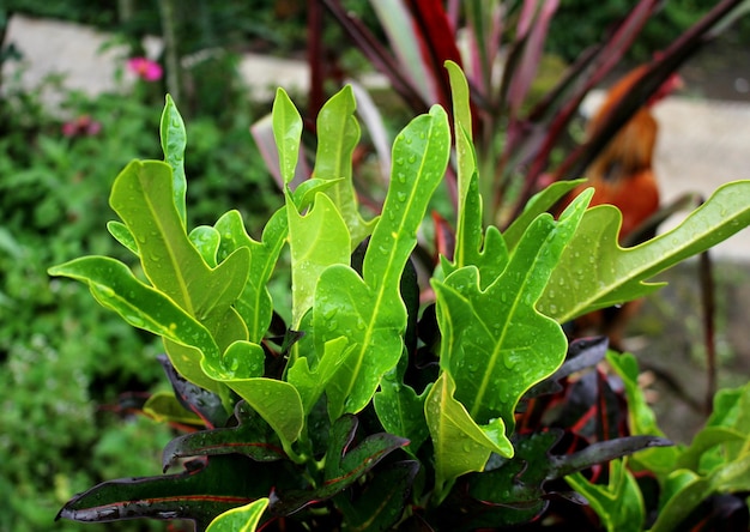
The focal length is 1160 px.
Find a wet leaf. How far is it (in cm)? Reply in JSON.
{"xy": [380, 272], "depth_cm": 52.5}
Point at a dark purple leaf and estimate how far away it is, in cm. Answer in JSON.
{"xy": [229, 440], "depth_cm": 54.8}
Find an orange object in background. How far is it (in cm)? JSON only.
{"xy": [623, 186], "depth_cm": 183.9}
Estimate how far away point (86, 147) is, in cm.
253.8
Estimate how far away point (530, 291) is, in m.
0.509
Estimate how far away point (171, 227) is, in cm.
48.5
